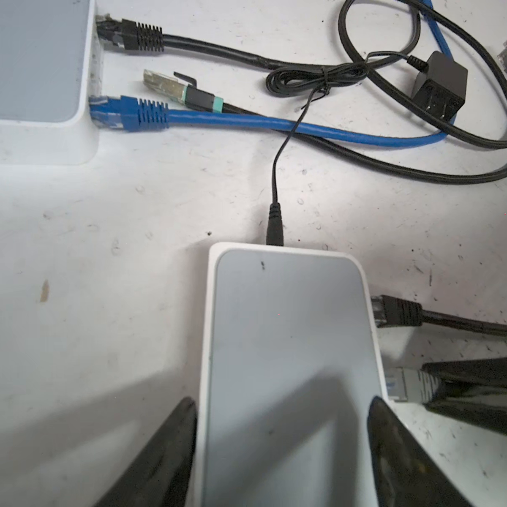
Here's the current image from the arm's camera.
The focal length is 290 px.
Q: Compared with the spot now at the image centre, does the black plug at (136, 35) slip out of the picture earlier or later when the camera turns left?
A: later
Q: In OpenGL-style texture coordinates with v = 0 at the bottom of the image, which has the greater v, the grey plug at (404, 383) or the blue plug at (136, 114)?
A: the blue plug
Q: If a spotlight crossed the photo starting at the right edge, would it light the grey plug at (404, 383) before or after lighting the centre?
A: before
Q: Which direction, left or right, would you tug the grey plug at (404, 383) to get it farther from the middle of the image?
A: right
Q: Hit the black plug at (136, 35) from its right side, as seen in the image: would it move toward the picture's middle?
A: no
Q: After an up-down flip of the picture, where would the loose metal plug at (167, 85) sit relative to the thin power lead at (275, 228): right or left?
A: left
